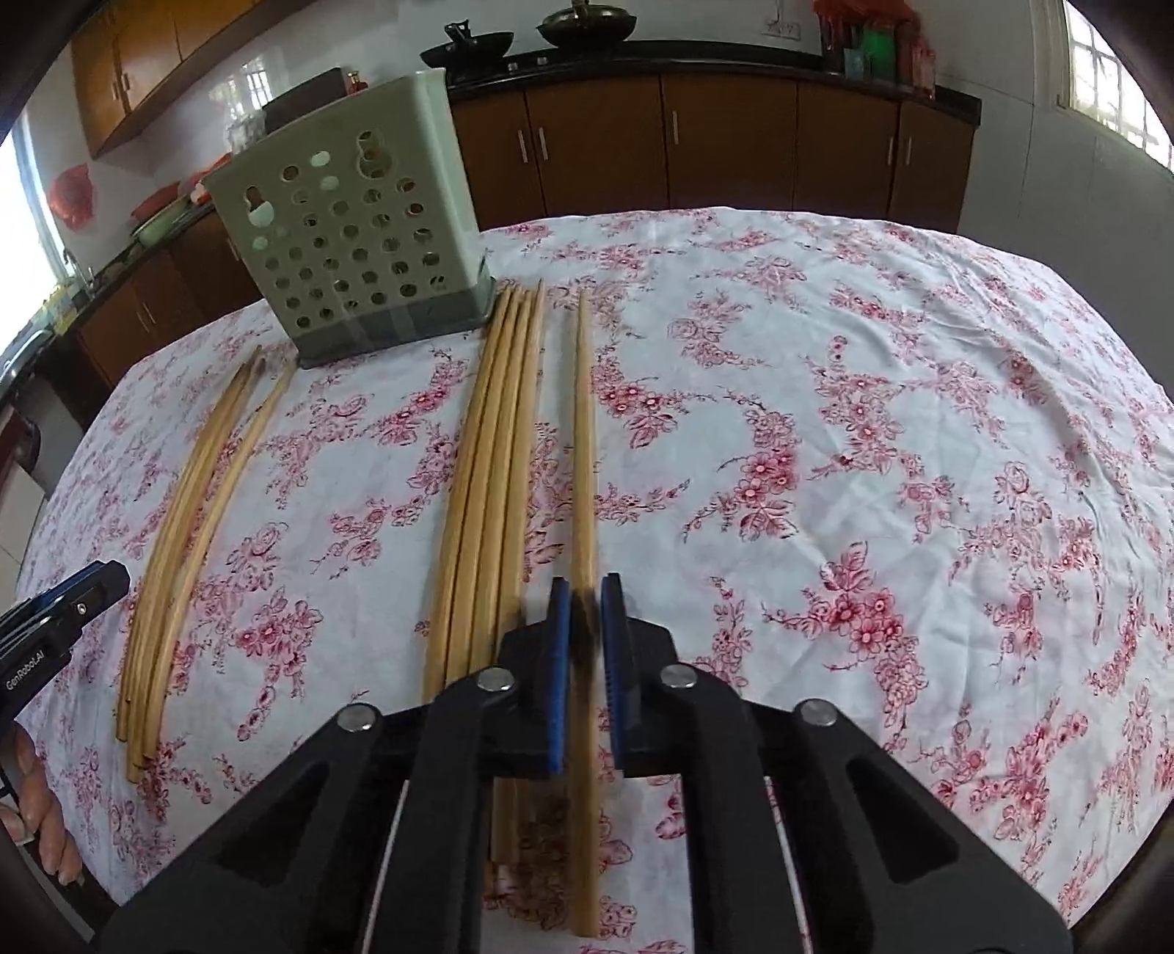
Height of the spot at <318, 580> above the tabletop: 0.0 inches
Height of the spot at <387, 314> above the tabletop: 0.8 inches
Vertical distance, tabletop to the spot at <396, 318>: 0.6 inches
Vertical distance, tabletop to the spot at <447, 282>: 1.1 inches
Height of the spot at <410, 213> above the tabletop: 2.8 inches
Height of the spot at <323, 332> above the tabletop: 0.8 inches
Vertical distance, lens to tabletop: 4.9 inches
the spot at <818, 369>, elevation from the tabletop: 0.0 inches
